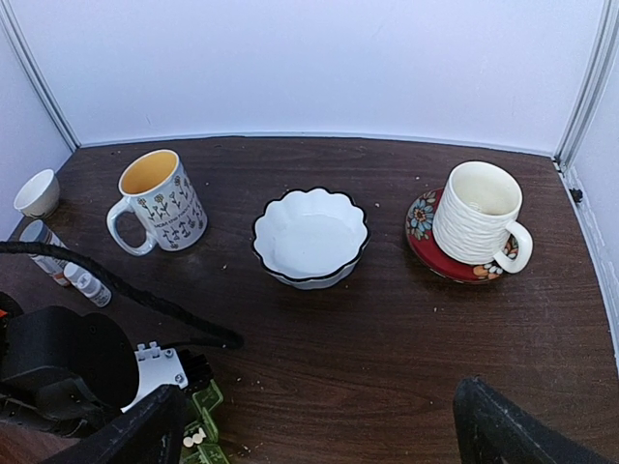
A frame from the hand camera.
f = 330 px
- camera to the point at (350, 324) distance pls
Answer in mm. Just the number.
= 351
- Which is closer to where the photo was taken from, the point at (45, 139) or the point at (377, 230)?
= point at (377, 230)
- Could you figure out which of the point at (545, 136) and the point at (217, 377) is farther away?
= point at (545, 136)
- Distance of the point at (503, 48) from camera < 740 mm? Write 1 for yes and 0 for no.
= 1
